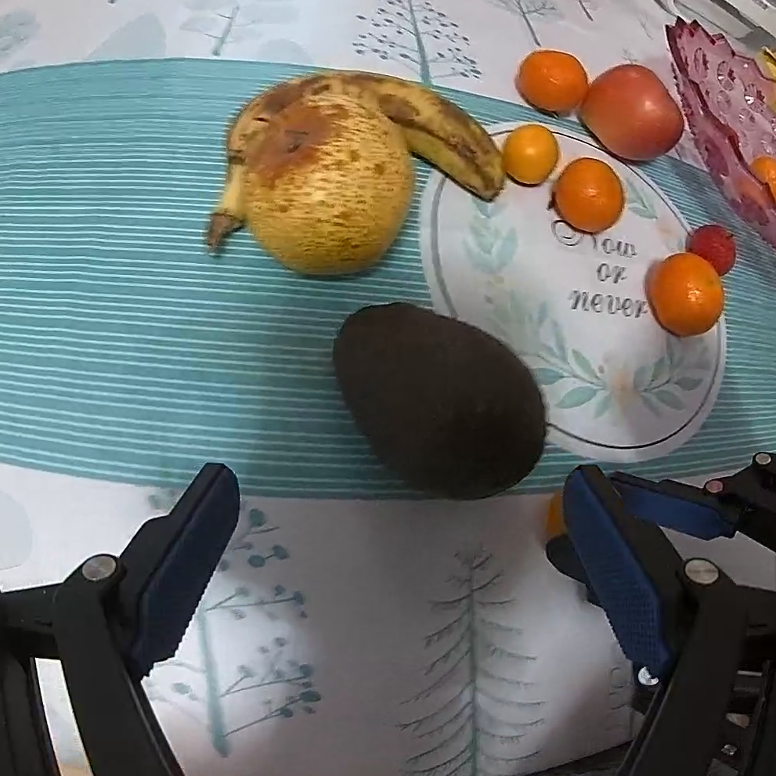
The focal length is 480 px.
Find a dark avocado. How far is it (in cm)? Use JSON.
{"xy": [443, 401], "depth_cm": 13.6}
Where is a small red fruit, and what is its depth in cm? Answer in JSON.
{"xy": [712, 242], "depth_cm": 24.5}
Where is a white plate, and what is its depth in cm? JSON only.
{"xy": [630, 391], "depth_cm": 21.7}
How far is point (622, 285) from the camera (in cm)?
24.0
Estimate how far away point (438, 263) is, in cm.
21.4
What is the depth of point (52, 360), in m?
0.158
